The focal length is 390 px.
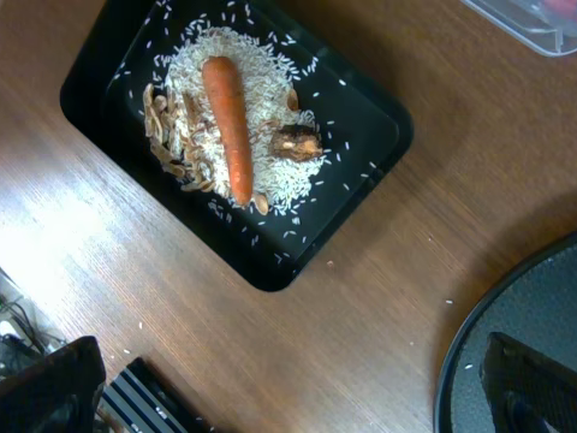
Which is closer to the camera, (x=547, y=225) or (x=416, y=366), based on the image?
(x=547, y=225)

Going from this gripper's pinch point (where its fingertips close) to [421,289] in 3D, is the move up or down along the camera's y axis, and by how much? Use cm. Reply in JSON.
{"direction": "down", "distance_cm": 2.9}

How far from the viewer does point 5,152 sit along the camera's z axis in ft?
1.414

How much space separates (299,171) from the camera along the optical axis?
0.342 meters

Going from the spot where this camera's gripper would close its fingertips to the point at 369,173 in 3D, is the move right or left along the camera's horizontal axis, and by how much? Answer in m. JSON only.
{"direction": "right", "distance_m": 0.068}

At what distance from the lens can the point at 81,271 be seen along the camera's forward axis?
1.413 feet

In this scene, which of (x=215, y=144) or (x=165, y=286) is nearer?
(x=215, y=144)

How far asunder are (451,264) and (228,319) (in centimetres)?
21.7

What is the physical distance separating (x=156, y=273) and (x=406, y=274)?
248 mm

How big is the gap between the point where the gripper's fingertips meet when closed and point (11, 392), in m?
0.056

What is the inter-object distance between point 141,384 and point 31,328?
156.2 cm

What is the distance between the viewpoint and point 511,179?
303mm

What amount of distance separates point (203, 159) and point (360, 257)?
0.166m

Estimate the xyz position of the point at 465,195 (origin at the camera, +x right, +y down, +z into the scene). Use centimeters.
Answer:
(14.4, -1.7, 31.4)

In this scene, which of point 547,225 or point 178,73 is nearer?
point 547,225

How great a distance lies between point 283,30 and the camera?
328 mm

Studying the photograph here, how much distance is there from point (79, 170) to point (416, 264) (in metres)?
0.348

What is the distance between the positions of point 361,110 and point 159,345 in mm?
316

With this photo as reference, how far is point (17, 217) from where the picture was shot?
44.2 centimetres

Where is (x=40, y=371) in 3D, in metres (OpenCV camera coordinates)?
(-0.047, 0.029, 0.074)

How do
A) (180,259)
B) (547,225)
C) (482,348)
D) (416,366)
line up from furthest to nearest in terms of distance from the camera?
(180,259)
(416,366)
(482,348)
(547,225)

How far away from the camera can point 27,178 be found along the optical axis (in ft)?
1.408

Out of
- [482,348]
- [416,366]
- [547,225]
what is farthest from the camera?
[416,366]

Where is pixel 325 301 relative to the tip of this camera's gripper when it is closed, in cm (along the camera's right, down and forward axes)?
(3.3, 4.5, 26.7)

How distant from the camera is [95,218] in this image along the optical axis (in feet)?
1.358

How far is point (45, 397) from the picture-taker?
74mm

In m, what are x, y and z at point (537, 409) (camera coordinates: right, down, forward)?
(0.048, 0.037, 0.074)
